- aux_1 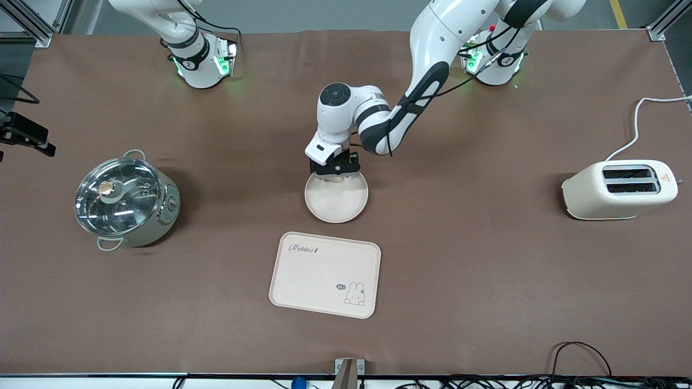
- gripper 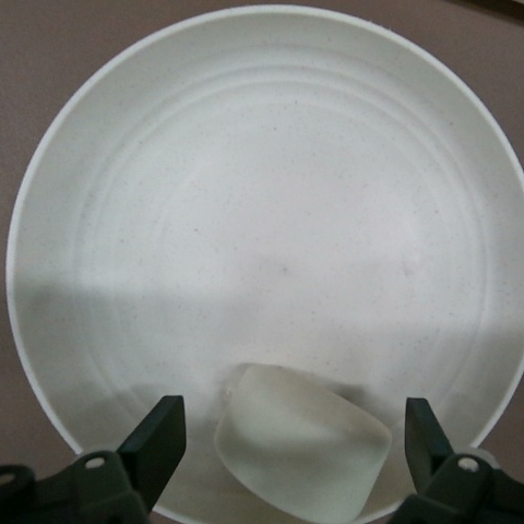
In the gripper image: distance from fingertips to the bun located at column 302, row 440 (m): 0.022
